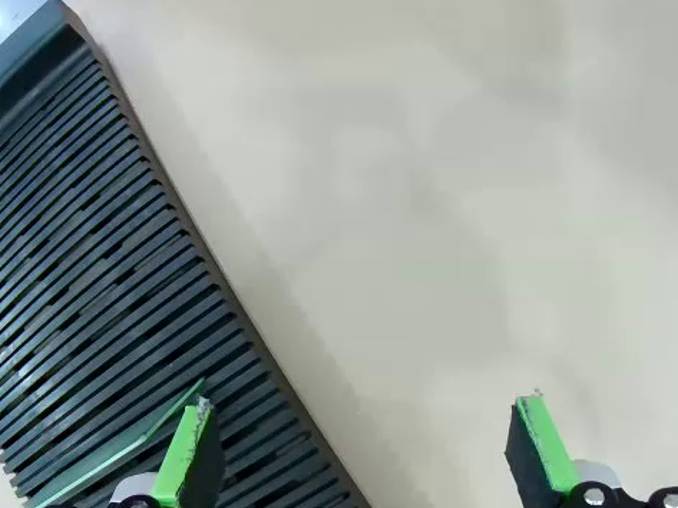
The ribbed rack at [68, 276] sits 0.245 metres from the camera.
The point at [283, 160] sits 0.259 metres from the camera.
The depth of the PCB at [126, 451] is 0.226 metres.
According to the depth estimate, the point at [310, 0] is 0.273 metres from the camera.
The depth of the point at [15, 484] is 0.234 metres.
